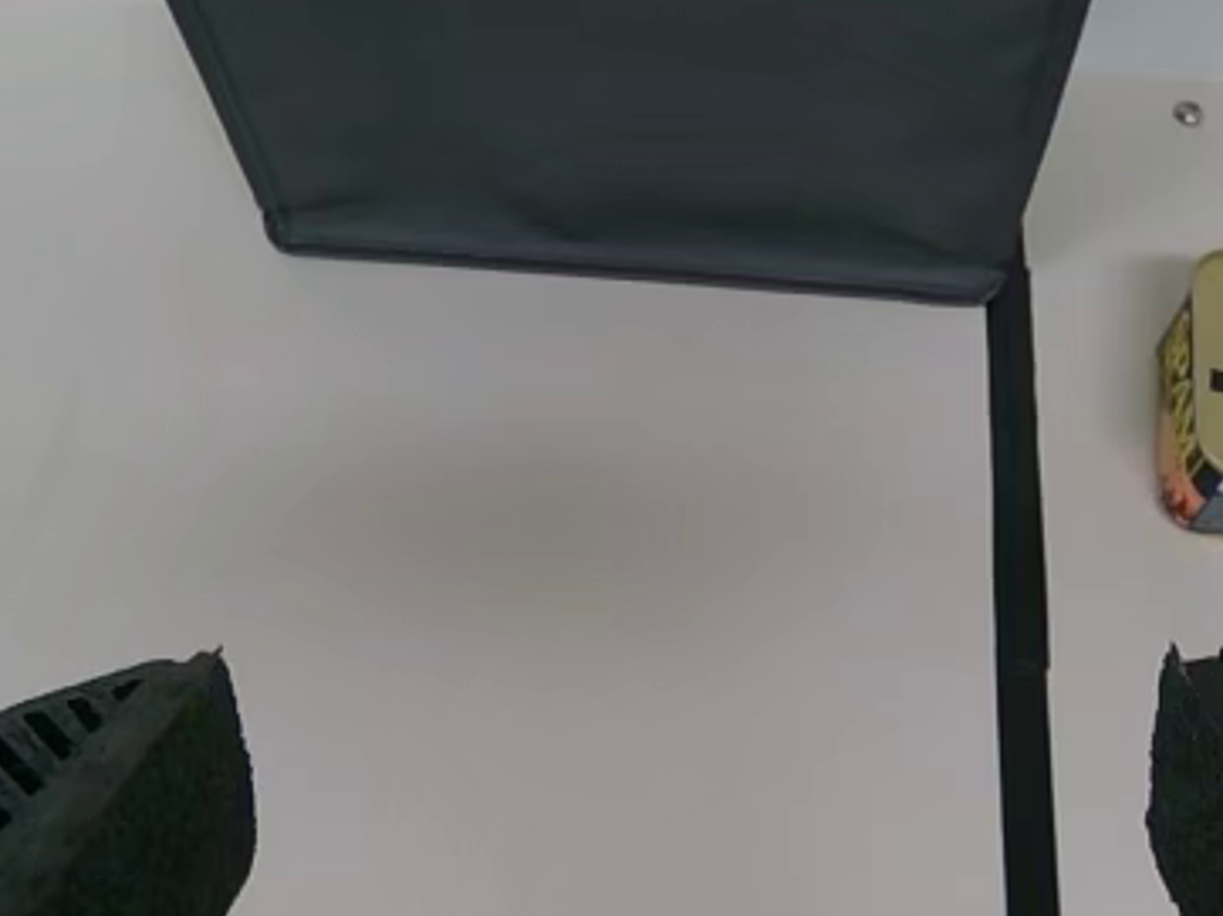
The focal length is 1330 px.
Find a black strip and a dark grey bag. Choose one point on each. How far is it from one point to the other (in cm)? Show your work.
Black strip: at (1015, 451), depth ≈ 51.4 cm
Dark grey bag: at (721, 38), depth ≈ 43.3 cm
Difference in the image plane ≈ 16.7 cm
Depth difference = 51.4 − 43.3 = 8.1 cm
Distance = √(difference in the image plane² + depth difference²) = √(16.7² + 8.1²) = 18.6 cm
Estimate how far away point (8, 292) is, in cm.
51.1
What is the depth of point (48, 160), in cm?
54.0
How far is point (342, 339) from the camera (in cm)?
51.3
